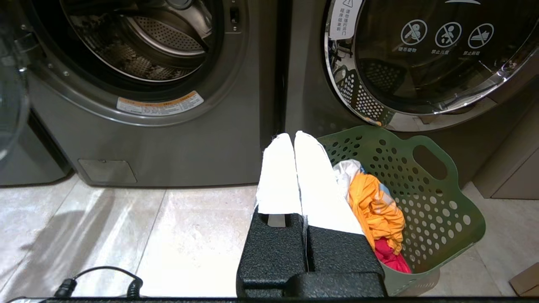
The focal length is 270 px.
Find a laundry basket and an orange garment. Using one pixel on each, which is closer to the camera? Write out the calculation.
Laundry basket: pixel (444, 228), depth ≈ 65.3 cm
Orange garment: pixel (377, 211), depth ≈ 73.2 cm
Depths: 65.3 < 73.2
Closer: laundry basket
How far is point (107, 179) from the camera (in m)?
0.881
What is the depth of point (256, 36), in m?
0.613
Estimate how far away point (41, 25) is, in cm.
59.7
